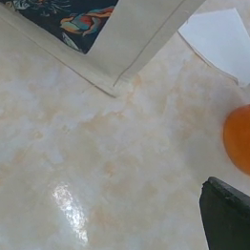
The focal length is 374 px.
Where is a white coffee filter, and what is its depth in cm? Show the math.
Location: (224, 43)
Opposite edges: (203, 12), (237, 83)
Size in pixels = √((237 − 203)² + (83 − 12)²) = 79 px
True size ≈ 10.4 cm
Distance from the camera = focal length × true size ÷ size in pixels = 374 × 10.4 ÷ 79 = 49.2 cm
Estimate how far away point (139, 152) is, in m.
0.39
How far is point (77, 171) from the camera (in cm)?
35.7
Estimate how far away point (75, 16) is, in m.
0.32
